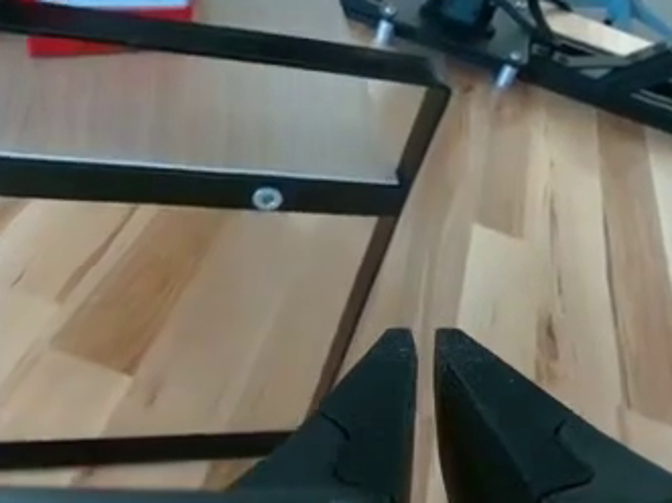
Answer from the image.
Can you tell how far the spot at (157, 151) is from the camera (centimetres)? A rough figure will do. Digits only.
16
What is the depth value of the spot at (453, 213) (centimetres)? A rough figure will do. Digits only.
40
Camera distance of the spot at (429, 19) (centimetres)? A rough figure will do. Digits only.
54
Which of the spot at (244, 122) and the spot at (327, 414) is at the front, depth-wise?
spot at (327, 414)
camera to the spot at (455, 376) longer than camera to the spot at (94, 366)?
no
